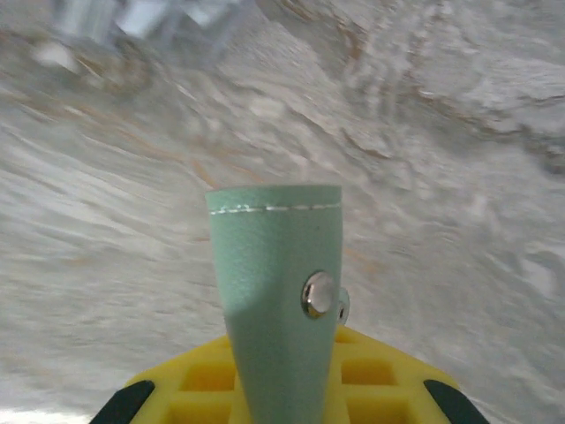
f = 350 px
What's the camera depth reading for point (34,314)? 18.7cm
For this image, determine the depth of the round metal snap near (318,294). 5.5cm
quick q: point (93,18) farther from cam than the card holder near (275,283)? Write 1 for yes and 0 for no. 1
Point (113,137) is it farther from camera than point (325,97)? Write 1 for yes and 0 for no. 0
Measure how far point (113,137) and the round metal snap near (318,294) are from each other. 19.9cm
distance from the card holder near (275,283) to point (325,97)? 21.4cm
distance camera point (67,292) 19.1cm
